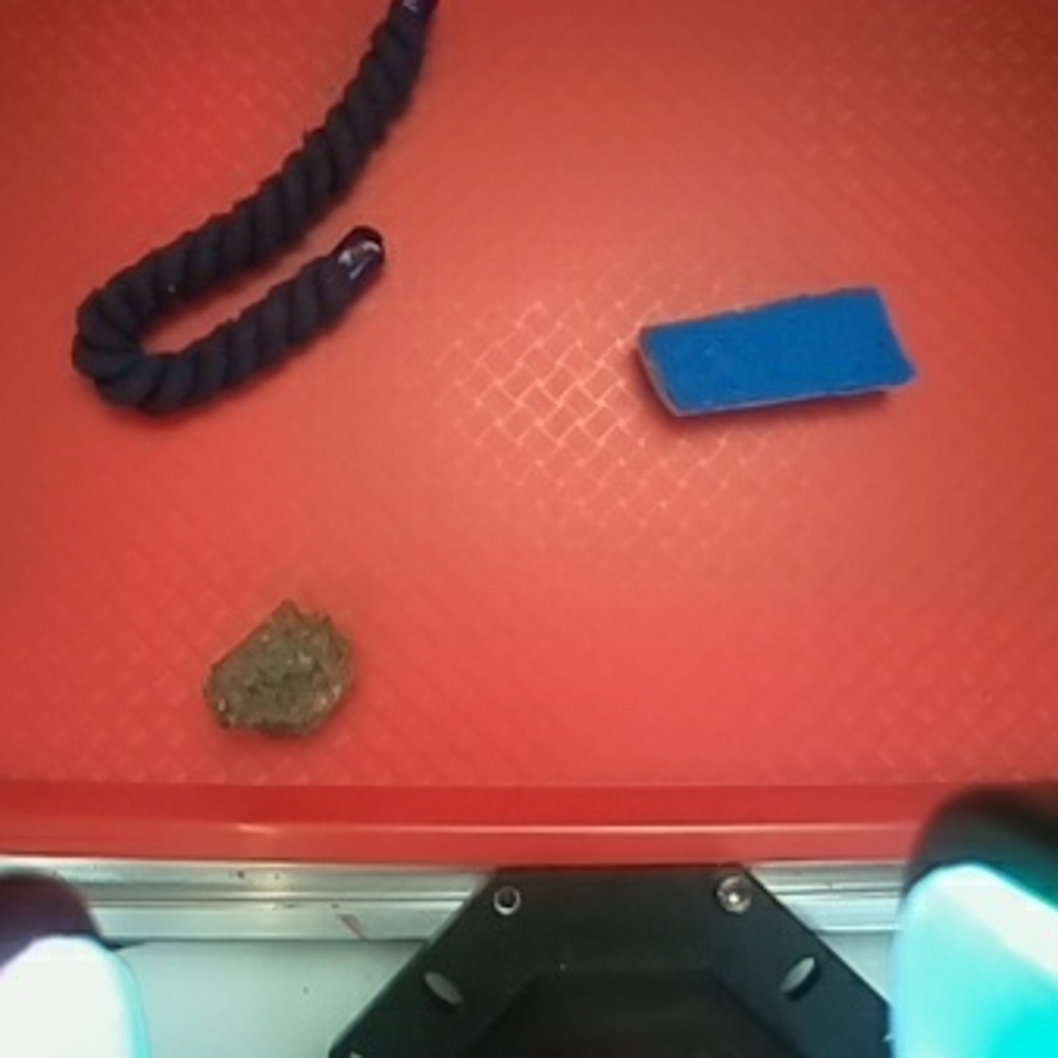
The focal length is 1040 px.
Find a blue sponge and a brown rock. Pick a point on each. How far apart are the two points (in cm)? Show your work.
Blue sponge: at (777, 355), depth ~ 28.8 cm
Brown rock: at (283, 671), depth ~ 26.8 cm
Gap in the image plane ~ 15.8 cm
Depth gap = 28.8 - 26.8 = 2.0 cm
Total distance = sqrt(gap in the image plane**2 + depth gap**2) = sqrt(15.8**2 + 2.0**2) = 15.9 cm
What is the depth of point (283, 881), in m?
0.285
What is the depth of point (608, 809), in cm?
27.7
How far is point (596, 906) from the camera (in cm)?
26.8
